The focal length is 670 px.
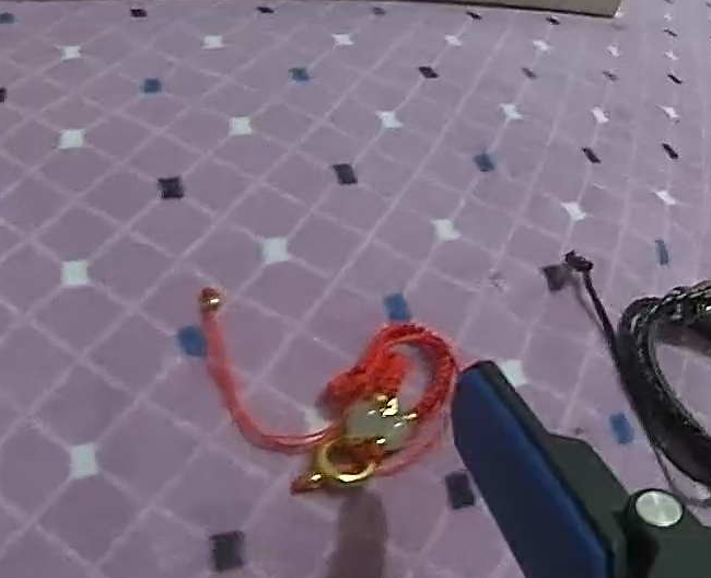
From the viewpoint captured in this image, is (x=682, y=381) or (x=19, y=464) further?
(x=682, y=381)

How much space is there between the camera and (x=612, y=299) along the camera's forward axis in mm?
200

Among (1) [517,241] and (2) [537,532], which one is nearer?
(2) [537,532]

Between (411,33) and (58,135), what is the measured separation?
158 millimetres

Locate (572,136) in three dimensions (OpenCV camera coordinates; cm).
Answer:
(8.8, -5.6, 25.3)

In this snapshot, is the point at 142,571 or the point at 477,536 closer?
the point at 142,571

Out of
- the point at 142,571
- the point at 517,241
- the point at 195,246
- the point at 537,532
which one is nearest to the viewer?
the point at 537,532

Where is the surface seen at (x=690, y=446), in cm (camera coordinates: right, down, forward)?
(9.6, 4.6, 17.0)

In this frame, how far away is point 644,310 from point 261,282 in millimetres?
114

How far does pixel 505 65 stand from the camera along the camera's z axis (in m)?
0.276

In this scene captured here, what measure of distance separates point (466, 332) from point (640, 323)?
0.181 feet

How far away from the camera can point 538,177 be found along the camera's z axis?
0.229 m

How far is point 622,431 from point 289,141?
133 millimetres

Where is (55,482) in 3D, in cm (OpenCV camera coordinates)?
(-6.0, 4.3, 12.7)

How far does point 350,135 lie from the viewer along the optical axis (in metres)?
0.218

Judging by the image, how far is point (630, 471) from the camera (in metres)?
0.165

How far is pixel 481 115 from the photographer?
244 mm

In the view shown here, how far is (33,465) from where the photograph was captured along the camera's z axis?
5.00 inches

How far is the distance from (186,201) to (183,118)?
37 mm

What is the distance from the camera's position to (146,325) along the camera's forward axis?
0.509 feet

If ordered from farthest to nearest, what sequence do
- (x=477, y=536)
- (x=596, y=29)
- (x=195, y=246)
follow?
(x=596, y=29)
(x=195, y=246)
(x=477, y=536)

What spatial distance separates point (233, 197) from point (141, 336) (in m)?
0.053

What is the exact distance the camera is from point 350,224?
0.631ft
